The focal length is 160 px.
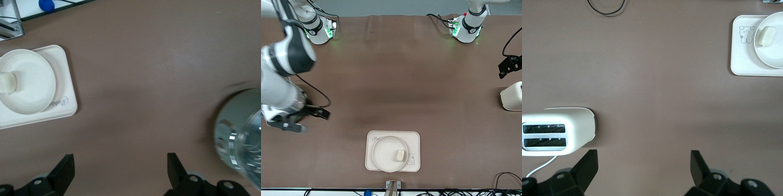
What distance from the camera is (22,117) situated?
1.662ft

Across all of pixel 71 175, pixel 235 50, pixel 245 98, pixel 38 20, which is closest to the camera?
pixel 71 175

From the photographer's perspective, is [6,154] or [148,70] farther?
[6,154]

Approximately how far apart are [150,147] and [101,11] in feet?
1.408

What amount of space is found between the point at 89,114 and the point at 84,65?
6.03 inches

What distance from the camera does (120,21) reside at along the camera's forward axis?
0.454m

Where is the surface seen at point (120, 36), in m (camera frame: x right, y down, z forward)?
(-0.033, -0.179, 0.458)

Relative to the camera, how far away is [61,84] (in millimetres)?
484

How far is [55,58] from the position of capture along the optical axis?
476mm

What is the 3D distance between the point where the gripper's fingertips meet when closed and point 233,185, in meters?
0.101

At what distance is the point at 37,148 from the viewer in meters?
0.517

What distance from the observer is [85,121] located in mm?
495

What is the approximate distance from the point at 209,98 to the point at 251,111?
119mm

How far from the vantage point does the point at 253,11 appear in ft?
1.385

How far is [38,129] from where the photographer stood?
1.675 ft

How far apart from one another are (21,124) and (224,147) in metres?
0.606

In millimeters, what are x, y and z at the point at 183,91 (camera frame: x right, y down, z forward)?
(151, -20, 461)

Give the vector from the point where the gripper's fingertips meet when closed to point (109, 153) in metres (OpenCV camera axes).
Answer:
(-0.059, 0.112, 0.336)

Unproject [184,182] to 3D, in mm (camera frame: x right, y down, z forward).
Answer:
(34, 54, 100)

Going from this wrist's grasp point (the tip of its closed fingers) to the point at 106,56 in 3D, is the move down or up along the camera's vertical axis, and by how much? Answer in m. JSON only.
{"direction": "up", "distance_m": 0.185}

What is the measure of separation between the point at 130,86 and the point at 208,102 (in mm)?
233

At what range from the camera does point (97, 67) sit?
1.554ft

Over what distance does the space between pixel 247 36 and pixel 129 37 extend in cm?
32.4

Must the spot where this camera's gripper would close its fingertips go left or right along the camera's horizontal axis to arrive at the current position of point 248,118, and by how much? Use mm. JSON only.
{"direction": "right", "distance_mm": 270}

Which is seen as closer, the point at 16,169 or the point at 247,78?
the point at 247,78

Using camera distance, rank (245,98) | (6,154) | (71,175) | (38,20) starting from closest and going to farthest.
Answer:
(71,175), (245,98), (38,20), (6,154)

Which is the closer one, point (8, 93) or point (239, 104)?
point (239, 104)
